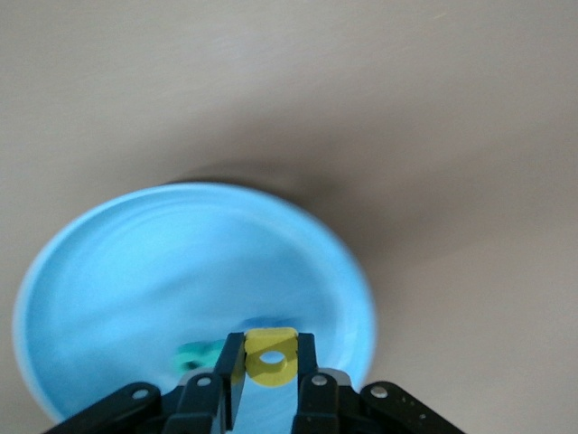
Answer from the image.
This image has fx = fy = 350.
i need the depth for the blue plate @ (135, 262)
Report lengths in centimetres. Use a full sentence. Answer: The range from the camera to the blue plate @ (135, 262) is 19.9 cm.
More than 20 cm between the camera and the point at (424, 406)? Write 1 for yes and 0 for no. Answer: 0
From the camera, how far is the point at (75, 160)? Report lengths in centimetres. Use a full sentence. Answer: As far as I can tell, the point at (75, 160) is 18.3 cm from the camera.
I'd like the distance from the camera to the point at (289, 79). Report lengths in centimetres. Use a full sentence. Answer: The point at (289, 79) has a depth from the camera of 18.1 cm.
Which of these is closer to the viewer: the point at (22, 419) or the point at (6, 176)? Use a full sentence. Answer: Between the point at (22, 419) and the point at (6, 176), the one more in the foreground is the point at (6, 176).
Measure how far the blue plate @ (135, 262) and the point at (22, 419) are from each other. Report lengths in centimetres. Use a full sentence. Answer: The real-world distance between the blue plate @ (135, 262) and the point at (22, 419) is approximately 14.5 cm.
Would the point at (526, 347) be more than 40 cm from the camera in this shot? Write 1 for yes and 0 for no. Answer: 0
The point at (293, 255) — depth? Report lengths in centimetres. Use a full sentence. Answer: The distance from the camera to the point at (293, 255) is 20.5 cm.
